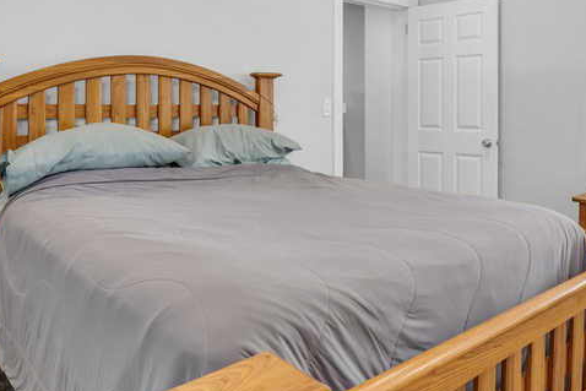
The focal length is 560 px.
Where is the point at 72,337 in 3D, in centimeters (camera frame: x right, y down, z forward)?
(-49, 31, 140)

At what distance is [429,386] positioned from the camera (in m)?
1.08

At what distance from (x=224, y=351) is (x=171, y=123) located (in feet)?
7.43

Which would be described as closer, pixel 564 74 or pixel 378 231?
pixel 378 231

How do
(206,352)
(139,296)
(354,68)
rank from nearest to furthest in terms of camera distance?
(206,352) → (139,296) → (354,68)

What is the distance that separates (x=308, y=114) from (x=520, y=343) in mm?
2627

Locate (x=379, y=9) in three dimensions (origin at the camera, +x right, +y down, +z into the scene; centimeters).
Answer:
(74, -160, 459)

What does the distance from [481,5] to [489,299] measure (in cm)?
299

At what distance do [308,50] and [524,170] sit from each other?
1722mm

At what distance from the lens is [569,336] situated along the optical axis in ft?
5.31

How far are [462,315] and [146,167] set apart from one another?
169cm

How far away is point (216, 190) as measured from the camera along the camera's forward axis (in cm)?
235

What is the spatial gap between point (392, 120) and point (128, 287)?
3.65m

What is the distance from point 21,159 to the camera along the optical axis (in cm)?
231

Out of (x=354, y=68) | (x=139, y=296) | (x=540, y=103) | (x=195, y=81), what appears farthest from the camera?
(x=354, y=68)

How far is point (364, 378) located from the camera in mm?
1141

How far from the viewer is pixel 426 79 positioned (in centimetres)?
422

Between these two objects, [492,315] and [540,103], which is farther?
[540,103]

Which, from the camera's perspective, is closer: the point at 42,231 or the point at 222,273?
the point at 222,273

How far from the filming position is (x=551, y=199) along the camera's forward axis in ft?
12.2

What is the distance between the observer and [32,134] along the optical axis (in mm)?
2591

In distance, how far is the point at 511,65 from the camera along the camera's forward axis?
12.5 ft

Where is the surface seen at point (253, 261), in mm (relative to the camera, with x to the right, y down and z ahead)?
(-83, 138, 1296)
